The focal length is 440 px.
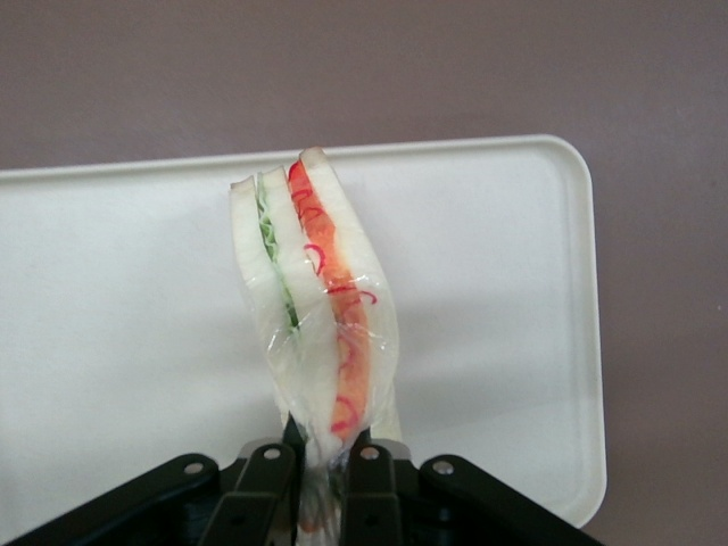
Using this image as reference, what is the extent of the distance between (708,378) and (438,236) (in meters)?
0.236

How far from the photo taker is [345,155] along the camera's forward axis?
261 millimetres

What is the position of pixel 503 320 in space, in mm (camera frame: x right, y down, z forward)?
(89, 27, 289)

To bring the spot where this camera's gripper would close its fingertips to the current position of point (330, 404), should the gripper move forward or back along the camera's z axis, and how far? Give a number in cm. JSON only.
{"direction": "back", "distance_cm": 3.1}

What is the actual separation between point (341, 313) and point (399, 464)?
0.171 ft

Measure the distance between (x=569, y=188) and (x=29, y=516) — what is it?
37.6cm

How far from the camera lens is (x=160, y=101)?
9.58 inches

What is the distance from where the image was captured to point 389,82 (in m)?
0.267

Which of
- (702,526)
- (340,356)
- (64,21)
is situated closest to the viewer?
(340,356)

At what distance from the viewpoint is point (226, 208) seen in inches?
9.89

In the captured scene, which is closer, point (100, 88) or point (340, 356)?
point (340, 356)

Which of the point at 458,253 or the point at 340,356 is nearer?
the point at 340,356

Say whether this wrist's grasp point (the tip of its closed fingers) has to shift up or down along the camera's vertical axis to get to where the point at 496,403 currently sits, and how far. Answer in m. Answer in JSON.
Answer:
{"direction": "down", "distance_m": 0.030}

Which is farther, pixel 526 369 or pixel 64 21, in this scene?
pixel 526 369

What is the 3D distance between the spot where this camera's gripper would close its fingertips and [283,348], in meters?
0.037

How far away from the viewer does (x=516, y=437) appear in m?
0.297

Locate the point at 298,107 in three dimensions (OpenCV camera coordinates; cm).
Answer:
(-4.0, -10.0, 25.7)

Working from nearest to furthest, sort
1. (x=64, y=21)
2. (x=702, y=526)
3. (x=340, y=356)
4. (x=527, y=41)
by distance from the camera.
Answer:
(x=340, y=356)
(x=64, y=21)
(x=527, y=41)
(x=702, y=526)

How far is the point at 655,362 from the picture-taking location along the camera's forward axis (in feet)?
1.036

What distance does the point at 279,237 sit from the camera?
17.2cm

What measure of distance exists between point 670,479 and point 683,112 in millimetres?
266

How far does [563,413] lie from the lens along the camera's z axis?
0.993 ft

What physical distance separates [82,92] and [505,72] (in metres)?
0.248

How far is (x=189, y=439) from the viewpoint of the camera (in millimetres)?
256

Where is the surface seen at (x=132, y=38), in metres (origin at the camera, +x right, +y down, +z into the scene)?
(-0.128, -0.131, 0.239)

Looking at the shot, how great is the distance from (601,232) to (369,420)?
245 millimetres

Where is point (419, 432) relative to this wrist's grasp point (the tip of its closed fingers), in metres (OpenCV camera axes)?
(0.046, 0.046, 0.119)
